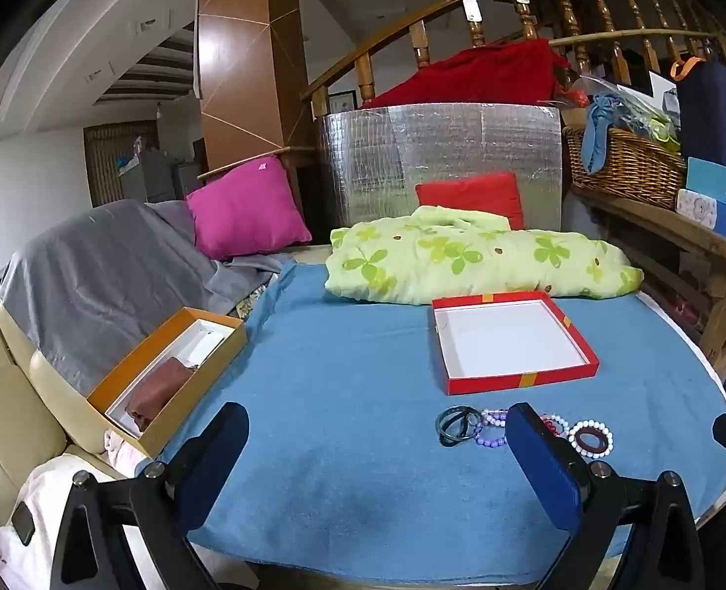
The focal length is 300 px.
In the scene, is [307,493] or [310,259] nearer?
[307,493]

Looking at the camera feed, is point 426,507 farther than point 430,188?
No

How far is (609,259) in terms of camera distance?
607 mm

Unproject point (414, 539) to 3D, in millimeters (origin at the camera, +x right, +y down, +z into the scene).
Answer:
(54, 262, 243)

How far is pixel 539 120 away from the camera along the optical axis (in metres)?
0.904

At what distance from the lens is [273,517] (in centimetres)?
28.5

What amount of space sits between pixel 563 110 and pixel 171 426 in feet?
4.697

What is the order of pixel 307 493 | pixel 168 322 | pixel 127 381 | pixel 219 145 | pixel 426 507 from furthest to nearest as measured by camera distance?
1. pixel 219 145
2. pixel 168 322
3. pixel 127 381
4. pixel 307 493
5. pixel 426 507

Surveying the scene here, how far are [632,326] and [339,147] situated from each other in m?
1.208

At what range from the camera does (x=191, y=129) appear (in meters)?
3.960

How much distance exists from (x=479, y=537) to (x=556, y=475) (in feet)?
0.900

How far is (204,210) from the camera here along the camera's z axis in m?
0.949

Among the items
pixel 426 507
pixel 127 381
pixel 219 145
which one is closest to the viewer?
pixel 426 507

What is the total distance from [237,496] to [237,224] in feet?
2.653

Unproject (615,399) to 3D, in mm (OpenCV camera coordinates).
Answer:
(388, 153, 323)

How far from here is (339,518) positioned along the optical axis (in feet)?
0.920

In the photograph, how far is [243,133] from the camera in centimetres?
101.6

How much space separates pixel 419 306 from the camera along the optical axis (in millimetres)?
683

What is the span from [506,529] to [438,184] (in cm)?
116.5

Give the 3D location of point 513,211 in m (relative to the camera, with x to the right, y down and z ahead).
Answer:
(0.581, -0.335, 1.047)

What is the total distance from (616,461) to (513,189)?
107.2 cm

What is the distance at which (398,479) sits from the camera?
316 millimetres

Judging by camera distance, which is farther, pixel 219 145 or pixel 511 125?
pixel 219 145
